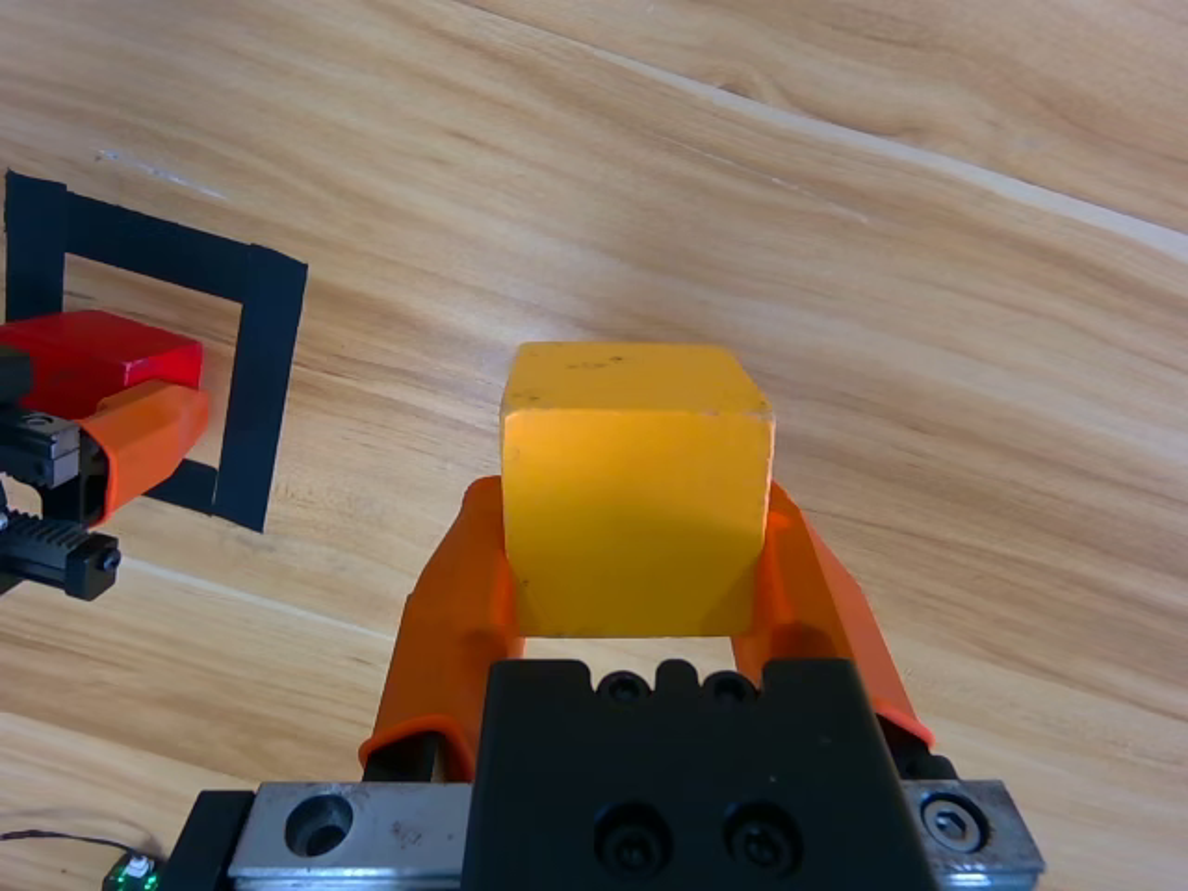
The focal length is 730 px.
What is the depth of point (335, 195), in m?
0.232
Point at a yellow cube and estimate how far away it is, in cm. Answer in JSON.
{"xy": [637, 444], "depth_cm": 11.3}
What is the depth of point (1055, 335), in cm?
23.1
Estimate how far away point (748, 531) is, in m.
0.119
